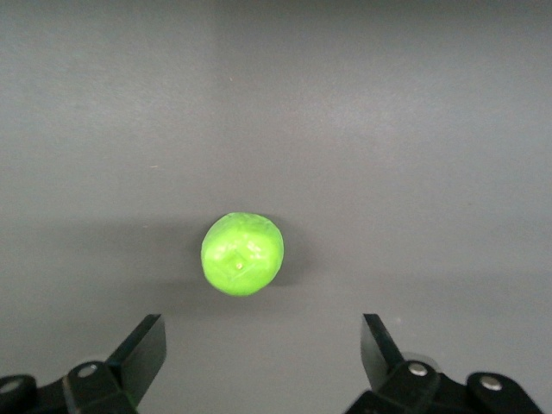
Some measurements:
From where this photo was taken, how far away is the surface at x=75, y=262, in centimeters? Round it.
Approximately 34 cm

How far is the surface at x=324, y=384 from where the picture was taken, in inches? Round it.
Approximately 15 in

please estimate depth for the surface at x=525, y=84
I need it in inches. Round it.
Approximately 13 in

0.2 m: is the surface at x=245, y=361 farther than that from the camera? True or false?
True

